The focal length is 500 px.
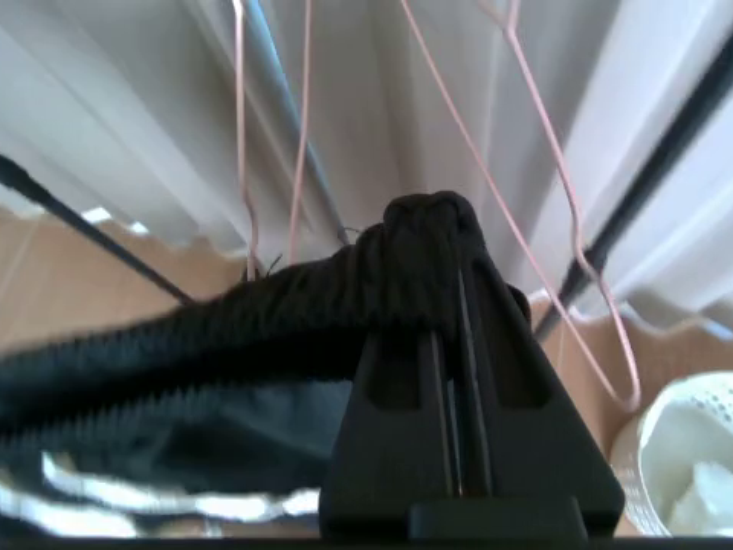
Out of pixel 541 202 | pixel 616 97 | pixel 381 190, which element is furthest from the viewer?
pixel 381 190

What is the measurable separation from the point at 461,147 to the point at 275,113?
291 millimetres

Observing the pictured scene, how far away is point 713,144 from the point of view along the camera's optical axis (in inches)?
23.68

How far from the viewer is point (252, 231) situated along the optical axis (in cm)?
114.3

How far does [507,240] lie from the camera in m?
1.011

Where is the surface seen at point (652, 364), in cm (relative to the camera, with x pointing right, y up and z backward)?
(75.4, -23.5, -124.6)

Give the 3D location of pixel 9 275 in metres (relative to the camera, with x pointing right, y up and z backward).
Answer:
(-1.132, -0.003, -1.654)

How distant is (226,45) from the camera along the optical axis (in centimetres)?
65.1

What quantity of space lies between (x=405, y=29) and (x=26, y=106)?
2.325 feet

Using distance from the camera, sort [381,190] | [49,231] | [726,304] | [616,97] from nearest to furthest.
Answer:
[616,97] → [381,190] → [726,304] → [49,231]

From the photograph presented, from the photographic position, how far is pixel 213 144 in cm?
89.3

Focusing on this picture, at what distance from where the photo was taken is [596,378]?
124.6cm

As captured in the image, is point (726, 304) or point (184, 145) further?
point (726, 304)

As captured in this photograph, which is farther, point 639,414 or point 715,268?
point 639,414

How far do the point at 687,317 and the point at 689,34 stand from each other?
2.746 ft

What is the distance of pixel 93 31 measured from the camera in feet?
2.175

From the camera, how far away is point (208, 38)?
643 millimetres

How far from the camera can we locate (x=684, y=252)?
92.5 cm

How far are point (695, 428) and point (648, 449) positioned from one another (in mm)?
128

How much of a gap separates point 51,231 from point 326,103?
140.1 centimetres

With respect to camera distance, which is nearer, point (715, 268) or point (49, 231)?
point (715, 268)

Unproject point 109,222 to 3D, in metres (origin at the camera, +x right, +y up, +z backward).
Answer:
(-0.761, 0.156, -1.528)

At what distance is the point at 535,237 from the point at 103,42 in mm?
746
